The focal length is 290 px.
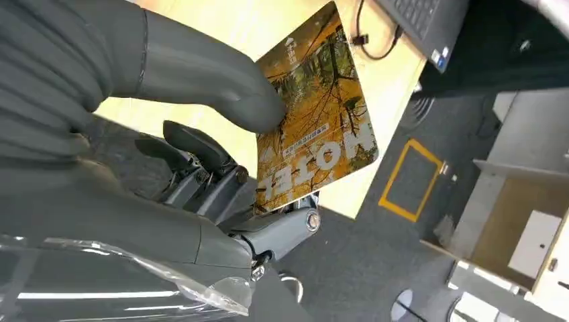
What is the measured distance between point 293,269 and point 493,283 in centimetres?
211.9

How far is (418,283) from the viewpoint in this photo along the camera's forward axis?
101.81 inches

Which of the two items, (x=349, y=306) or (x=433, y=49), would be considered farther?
(x=349, y=306)

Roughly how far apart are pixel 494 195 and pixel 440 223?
0.551 metres

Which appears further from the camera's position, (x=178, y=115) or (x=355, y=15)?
(x=355, y=15)

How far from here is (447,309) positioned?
3.195 metres

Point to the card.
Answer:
(315, 127)

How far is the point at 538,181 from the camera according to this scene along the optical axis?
231.7 cm

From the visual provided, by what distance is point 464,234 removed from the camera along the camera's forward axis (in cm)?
261.5

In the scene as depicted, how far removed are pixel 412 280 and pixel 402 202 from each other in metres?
0.851

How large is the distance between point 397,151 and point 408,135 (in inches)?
5.69

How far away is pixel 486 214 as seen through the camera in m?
2.560

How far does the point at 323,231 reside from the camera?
1669mm

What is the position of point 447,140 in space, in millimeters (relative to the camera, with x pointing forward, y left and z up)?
(2272, -1273, 179)

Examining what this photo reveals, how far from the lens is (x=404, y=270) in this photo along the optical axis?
7.788ft

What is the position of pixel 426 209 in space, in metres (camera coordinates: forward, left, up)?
(2.343, -1.143, -0.377)

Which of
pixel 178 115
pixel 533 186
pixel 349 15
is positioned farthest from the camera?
pixel 533 186

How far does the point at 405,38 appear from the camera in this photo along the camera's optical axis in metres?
0.512
